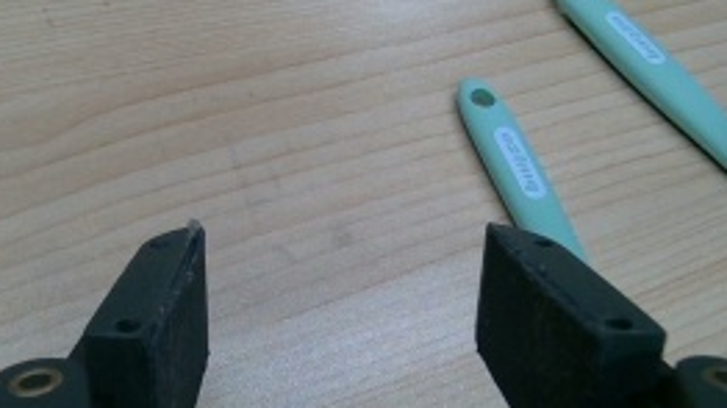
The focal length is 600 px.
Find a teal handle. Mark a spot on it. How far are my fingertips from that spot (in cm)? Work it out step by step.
Where the fingertips would meet: pixel (338, 273), depth: about 11.2 cm
Teal handle: pixel (492, 129), depth: about 17.2 cm
Ahead = object depth - fingertip depth = 17.2 - 11.2 = 6.0 cm
Right of the fingertips: about 5.0 cm
Down from the fingertips: about -3.8 cm
Distance = sqrt(ahead^2 + right^2 + down^2) = sqrt(6.0^2 + 5.0^2 + (-3.8)^2) = 8.7 cm
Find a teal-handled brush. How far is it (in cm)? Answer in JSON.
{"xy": [628, 45], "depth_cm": 19.1}
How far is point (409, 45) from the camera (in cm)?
19.3
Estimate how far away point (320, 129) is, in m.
0.175
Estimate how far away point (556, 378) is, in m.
0.078
